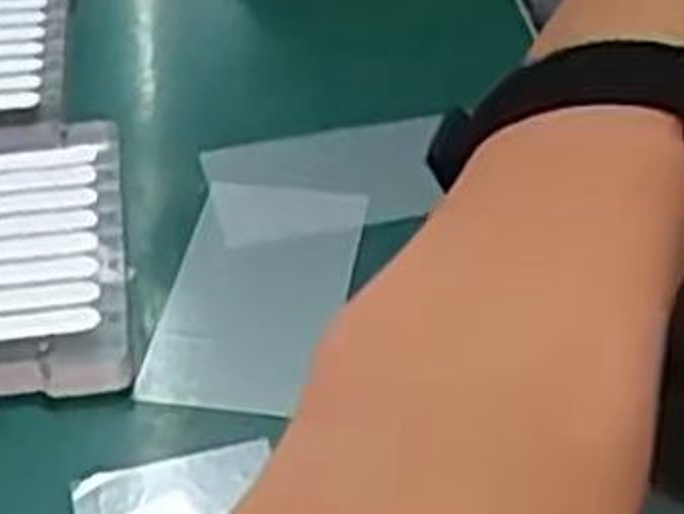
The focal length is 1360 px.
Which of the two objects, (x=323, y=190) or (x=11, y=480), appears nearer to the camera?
(x=11, y=480)

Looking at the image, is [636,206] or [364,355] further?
[636,206]

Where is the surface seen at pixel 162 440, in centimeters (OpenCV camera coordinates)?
(-5.0, 5.1, 38.4)

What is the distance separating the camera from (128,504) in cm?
36.1

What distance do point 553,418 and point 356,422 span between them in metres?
0.033

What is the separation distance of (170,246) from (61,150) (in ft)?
2.417

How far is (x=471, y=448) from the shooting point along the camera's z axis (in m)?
0.216

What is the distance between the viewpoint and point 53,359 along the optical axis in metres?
0.388

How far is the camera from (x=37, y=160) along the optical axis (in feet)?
1.500

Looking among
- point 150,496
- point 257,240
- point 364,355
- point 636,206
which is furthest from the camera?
point 257,240

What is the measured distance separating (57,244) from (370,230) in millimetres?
102

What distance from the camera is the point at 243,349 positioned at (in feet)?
1.507

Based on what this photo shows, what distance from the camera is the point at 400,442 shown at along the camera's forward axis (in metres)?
0.214

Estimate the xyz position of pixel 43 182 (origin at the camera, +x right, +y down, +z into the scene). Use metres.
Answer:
(-0.099, -0.025, 0.449)

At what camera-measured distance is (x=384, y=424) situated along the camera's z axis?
215mm

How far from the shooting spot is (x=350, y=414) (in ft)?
0.707

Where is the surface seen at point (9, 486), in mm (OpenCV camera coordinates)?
(-89, 61, 365)

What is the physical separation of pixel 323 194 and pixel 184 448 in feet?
0.385

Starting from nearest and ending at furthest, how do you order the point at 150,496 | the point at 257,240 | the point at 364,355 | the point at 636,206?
1. the point at 364,355
2. the point at 636,206
3. the point at 150,496
4. the point at 257,240

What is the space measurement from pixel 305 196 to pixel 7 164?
0.101 metres

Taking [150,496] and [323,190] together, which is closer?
[150,496]

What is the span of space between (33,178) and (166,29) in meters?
0.516

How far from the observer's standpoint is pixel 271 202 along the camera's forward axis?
46.0cm
